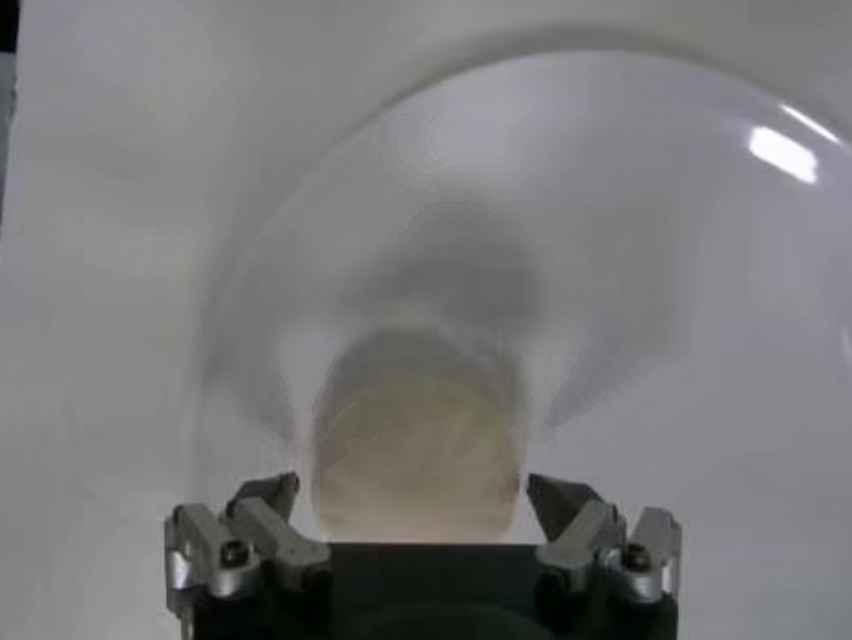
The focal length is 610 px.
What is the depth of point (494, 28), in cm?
24.9
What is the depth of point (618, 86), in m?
0.234
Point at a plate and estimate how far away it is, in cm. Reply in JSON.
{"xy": [675, 280], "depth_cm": 25.2}
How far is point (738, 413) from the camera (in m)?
0.256
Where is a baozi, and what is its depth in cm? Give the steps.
Pixel: (416, 446)
Endpoints: (315, 455), (516, 455)
Apparent span = 516 - 315 = 201 px
Actual span ≈ 8.7 cm
Distance = focal length * actual span / apparent span = 610 * 8.7 / 201 = 26.4 cm
